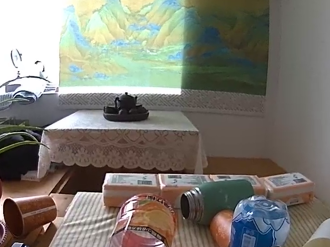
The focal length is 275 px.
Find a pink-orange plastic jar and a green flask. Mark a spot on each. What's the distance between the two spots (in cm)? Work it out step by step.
Pink-orange plastic jar: pixel (141, 235), depth ≈ 31.5 cm
Green flask: pixel (215, 201), depth ≈ 43.9 cm
Difference in the image plane ≈ 12.0 cm
Depth difference = 43.9 − 31.5 = 12.4 cm
Total distance = √(difference in the image plane² + depth difference²) = √(12.0² + 12.4²) = 17.3 cm
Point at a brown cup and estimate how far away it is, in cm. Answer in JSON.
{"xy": [29, 214], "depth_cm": 43.4}
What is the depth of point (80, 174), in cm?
161.9
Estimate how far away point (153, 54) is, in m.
1.720
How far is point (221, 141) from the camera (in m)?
1.920
